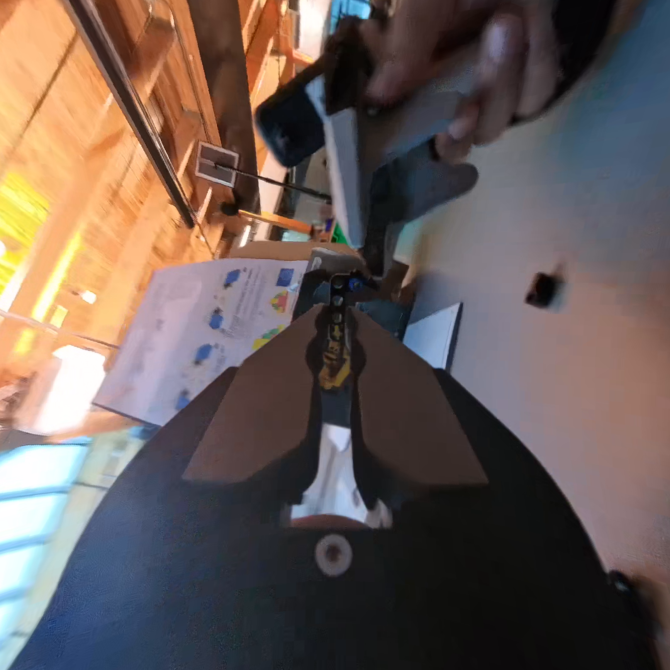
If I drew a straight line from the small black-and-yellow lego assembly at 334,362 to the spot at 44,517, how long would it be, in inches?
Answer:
249.0
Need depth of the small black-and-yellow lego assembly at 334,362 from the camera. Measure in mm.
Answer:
322
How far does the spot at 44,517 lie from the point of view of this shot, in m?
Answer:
4.395
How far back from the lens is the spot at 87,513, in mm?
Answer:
4539
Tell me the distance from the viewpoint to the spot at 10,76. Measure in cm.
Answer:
242.4
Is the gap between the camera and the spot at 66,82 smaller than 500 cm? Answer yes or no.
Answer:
Yes.
